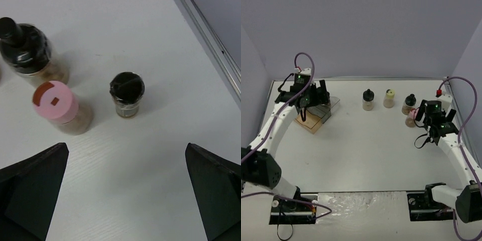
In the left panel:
the pink-capped bottle located at x=59, y=105 vs the rounder black-capped bottle located at x=27, y=50 nearest fingers:
The pink-capped bottle
fingertips to the slim black-capped bottle located at x=127, y=92 along approach axis:
9.4 centimeters
